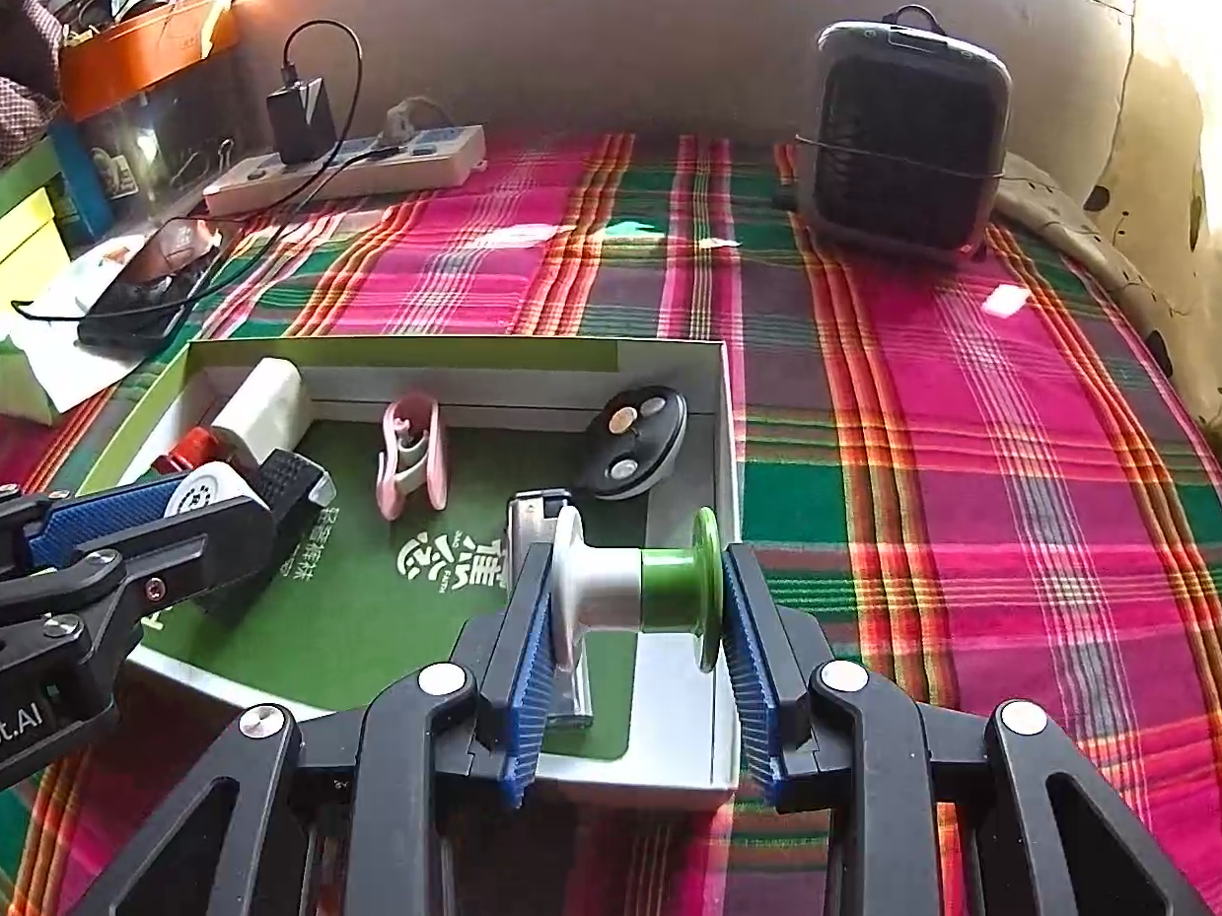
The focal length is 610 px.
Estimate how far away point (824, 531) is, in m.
0.20
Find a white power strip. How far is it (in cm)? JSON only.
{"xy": [438, 160], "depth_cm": 39.6}
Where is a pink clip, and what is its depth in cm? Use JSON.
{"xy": [410, 454], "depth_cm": 20.4}
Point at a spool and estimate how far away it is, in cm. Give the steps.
Pixel: (657, 592)
Edges: (550, 587), (723, 590)
Apparent size = √((723 - 550)² + (590 - 587)²) = 173 px
Real size ≈ 3.0 cm
Distance = focal length · real size / apparent size = 610 · 3.0 / 173 = 10.6 cm
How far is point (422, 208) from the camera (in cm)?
38.3
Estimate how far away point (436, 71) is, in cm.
49.8
